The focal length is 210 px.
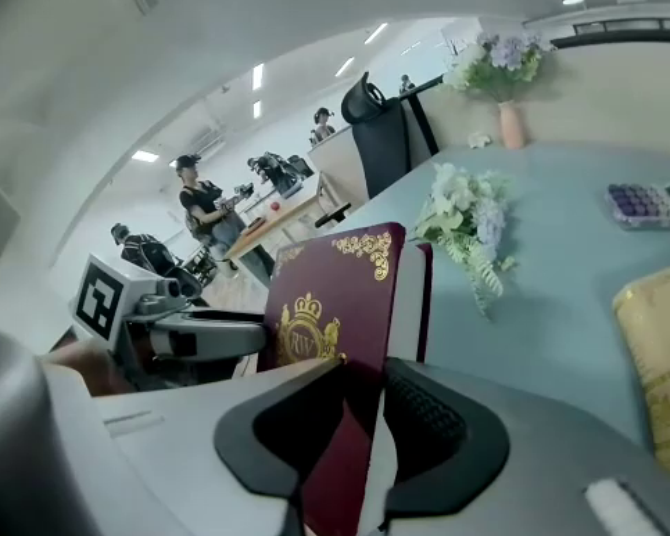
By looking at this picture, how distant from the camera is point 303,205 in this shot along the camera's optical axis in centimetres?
126.9

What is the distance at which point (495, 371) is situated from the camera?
0.153 meters

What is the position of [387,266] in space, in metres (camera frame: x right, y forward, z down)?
(0.028, 0.107, -0.001)

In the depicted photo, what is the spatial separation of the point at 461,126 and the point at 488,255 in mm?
626

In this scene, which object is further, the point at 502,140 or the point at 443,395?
the point at 502,140

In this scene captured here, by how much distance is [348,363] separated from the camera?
0.110 meters

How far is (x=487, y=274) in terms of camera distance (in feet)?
0.649

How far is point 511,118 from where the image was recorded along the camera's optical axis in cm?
34.4

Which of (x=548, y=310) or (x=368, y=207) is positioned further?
(x=368, y=207)

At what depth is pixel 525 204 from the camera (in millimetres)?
256

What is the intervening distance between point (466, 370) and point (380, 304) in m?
0.153

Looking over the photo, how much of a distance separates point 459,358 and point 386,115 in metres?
0.824

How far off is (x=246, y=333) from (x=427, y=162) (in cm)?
73.9

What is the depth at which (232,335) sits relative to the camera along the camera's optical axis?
6.57 inches

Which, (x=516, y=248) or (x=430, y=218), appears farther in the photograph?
(x=430, y=218)

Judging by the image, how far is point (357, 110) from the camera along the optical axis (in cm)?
76.7

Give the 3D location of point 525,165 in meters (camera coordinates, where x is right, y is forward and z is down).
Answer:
(0.421, 0.320, -0.232)

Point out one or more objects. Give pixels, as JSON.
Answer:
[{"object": "calculator", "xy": [645, 201]}]
